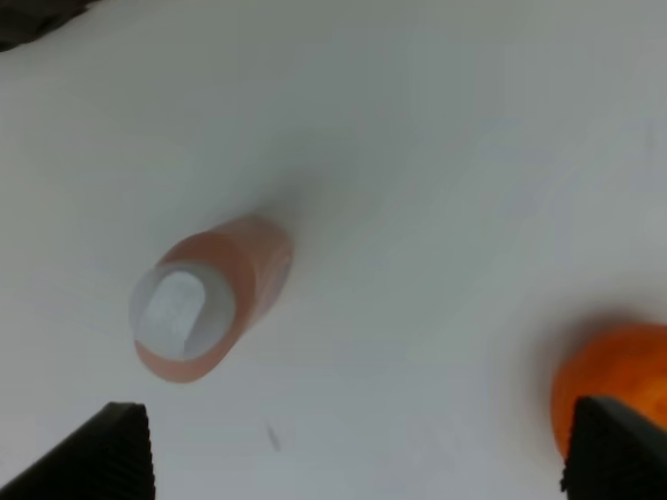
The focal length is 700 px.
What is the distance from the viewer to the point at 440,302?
0.291 m

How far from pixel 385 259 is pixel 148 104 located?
0.119m

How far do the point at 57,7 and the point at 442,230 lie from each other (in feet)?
0.575

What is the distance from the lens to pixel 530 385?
11.39 inches

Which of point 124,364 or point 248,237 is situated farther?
point 124,364

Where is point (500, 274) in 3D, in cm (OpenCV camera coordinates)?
(6.8, 1.0, 28.8)

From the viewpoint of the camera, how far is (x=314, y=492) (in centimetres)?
29.8

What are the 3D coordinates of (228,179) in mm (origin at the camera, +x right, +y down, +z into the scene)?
(-44, -29, 296)

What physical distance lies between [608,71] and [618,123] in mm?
21

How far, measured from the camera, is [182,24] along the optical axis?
0.964 feet

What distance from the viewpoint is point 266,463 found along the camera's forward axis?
29.9 cm

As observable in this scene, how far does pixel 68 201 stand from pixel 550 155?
0.202 metres

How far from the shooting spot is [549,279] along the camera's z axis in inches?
11.29

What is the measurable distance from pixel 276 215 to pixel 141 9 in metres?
0.102

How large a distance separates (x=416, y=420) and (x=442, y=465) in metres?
0.021

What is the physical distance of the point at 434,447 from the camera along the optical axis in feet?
0.961

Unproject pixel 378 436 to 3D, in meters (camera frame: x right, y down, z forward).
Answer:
(0.019, 0.078, 0.295)

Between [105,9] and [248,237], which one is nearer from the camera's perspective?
[248,237]

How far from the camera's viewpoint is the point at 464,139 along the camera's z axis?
0.287m

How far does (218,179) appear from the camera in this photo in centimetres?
29.6
